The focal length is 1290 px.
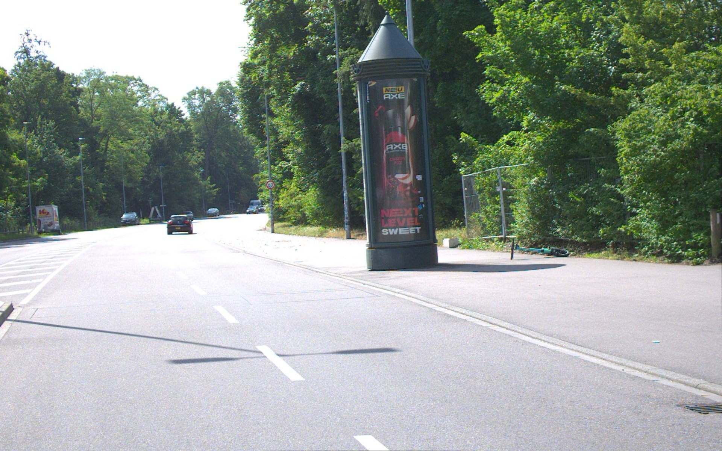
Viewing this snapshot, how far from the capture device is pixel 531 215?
31.0 meters

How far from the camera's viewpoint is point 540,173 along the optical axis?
3019cm

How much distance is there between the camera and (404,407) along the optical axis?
10091mm

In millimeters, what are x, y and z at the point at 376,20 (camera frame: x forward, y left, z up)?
(50456, -718, 7798)

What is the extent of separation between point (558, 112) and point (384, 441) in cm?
2016

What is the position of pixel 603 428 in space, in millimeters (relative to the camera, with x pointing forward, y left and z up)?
(8954, -1704, -1434)

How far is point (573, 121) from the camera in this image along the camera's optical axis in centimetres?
2862

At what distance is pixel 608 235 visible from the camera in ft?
89.1

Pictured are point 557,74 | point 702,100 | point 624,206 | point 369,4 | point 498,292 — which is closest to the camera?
point 498,292

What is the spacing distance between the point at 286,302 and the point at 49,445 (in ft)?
39.6

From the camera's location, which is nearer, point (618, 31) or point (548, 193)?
point (618, 31)

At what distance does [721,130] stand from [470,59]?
24.1m

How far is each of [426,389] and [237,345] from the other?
426 cm

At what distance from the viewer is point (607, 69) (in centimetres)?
2669

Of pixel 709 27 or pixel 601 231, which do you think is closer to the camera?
pixel 709 27

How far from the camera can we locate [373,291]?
22455 millimetres

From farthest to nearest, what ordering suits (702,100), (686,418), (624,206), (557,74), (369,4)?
1. (369,4)
2. (557,74)
3. (624,206)
4. (702,100)
5. (686,418)

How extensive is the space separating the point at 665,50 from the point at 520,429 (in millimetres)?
17578

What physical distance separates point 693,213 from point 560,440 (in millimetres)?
15257

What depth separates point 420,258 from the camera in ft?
88.9

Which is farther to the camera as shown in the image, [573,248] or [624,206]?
[573,248]

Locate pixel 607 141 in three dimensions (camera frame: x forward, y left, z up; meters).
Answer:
(27.09, -5.24, 1.65)

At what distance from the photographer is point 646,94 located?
25.9m
